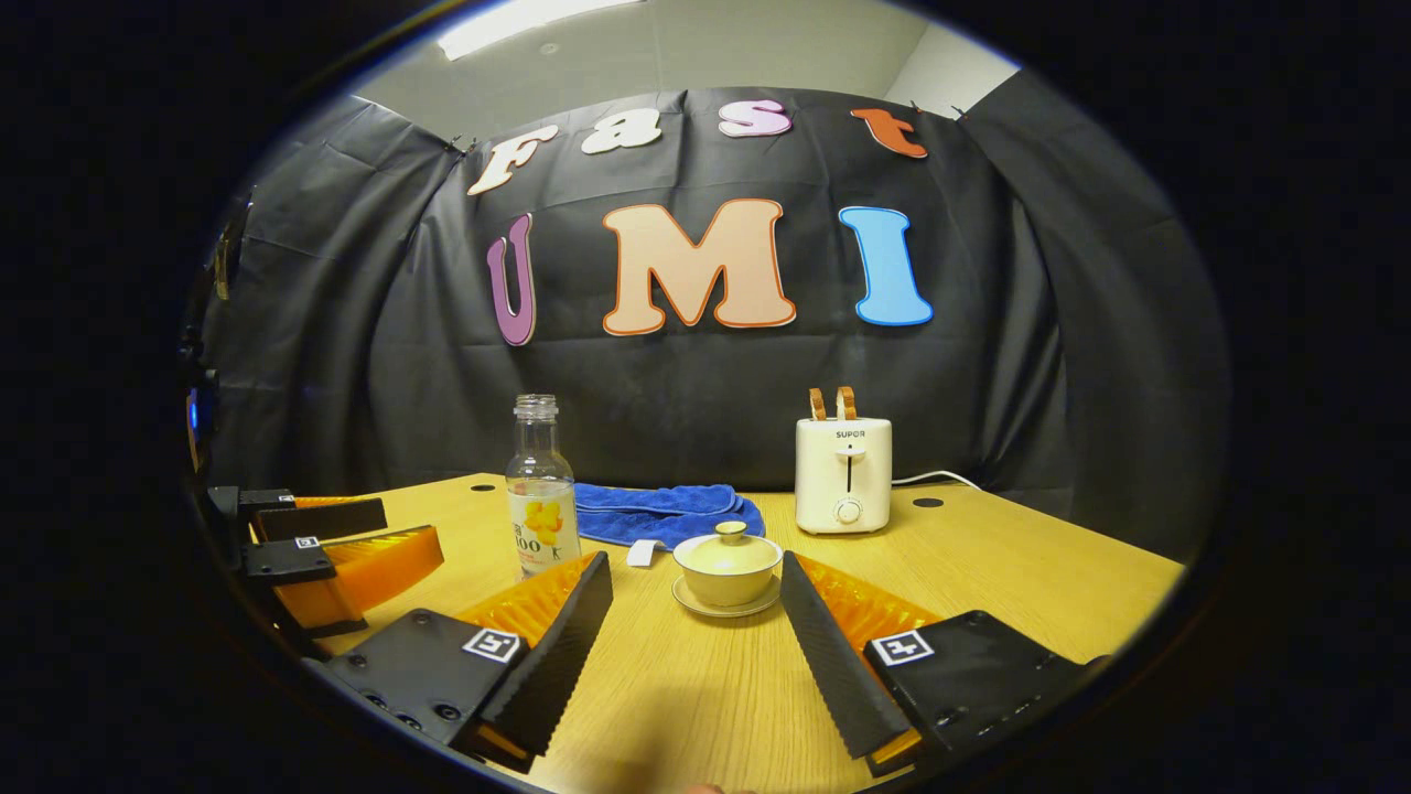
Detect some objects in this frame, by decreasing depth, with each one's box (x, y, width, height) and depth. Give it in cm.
purple letter U: [487, 214, 49, 132], 67.6 cm
orange letter M: [603, 198, 194, 137], 64.2 cm
blue letter I: [839, 206, 95, 119], 60.9 cm
blue towel: [575, 483, 189, 68], 49.1 cm
white toaster: [795, 389, 97, 145], 42.4 cm
clear glass bottle: [506, 394, 75, 184], 26.8 cm
pale yellow lidded bowl: [672, 521, 111, 86], 24.4 cm

